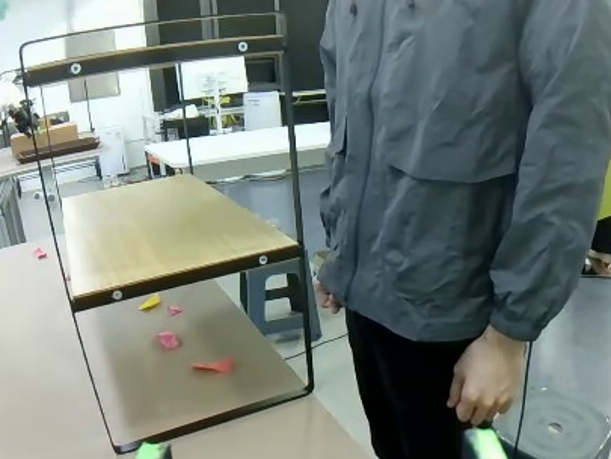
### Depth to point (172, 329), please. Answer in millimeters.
Around 692 mm.

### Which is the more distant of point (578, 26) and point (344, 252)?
Point (344, 252).

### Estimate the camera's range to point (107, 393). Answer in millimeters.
Around 551 mm.

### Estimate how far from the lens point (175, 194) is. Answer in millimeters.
Around 712 mm.

